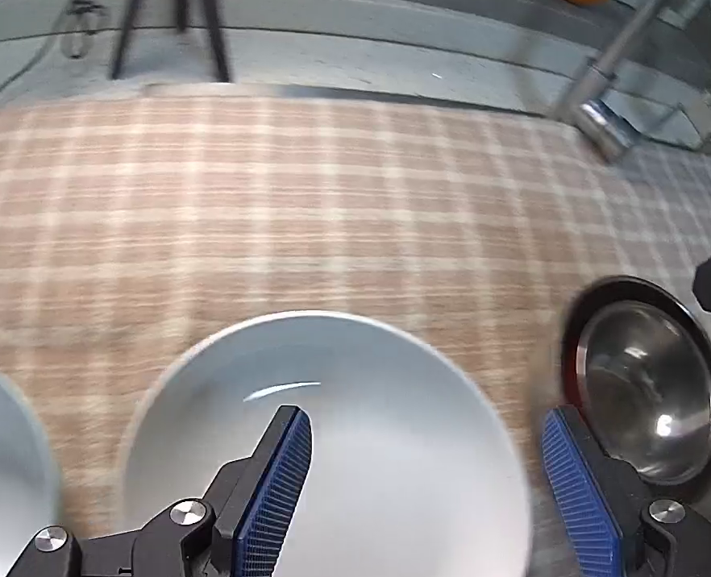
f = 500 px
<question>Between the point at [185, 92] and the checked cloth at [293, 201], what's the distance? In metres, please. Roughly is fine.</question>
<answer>About 0.17 metres apart.</answer>
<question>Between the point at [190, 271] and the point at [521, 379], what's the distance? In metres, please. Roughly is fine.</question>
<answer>About 0.21 metres apart.</answer>
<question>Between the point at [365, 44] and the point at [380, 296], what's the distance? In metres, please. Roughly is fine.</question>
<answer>About 0.32 metres apart.</answer>
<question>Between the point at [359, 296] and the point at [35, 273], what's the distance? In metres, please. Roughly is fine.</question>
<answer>About 0.20 metres apart.</answer>
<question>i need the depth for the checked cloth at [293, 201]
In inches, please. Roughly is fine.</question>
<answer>Approximately 13 inches.</answer>
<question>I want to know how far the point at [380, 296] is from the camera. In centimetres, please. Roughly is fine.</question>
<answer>30 centimetres, roughly.</answer>
